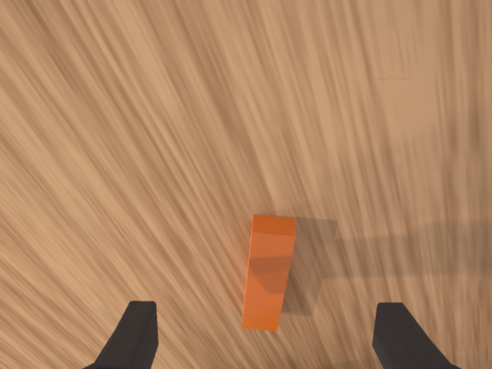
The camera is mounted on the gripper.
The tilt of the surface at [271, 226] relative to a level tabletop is 90°.
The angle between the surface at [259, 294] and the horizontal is 0°.
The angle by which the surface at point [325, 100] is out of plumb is 90°.
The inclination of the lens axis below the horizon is 57°.
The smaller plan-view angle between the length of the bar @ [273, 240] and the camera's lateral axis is 86°.
